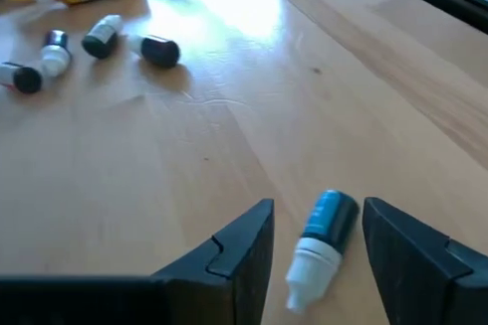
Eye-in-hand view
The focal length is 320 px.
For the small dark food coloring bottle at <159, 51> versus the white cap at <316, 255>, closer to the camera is the white cap.
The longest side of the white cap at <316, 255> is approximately 3 centimetres.
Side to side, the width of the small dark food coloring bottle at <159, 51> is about 2 centimetres.
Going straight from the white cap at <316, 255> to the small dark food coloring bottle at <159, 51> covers 19 centimetres.
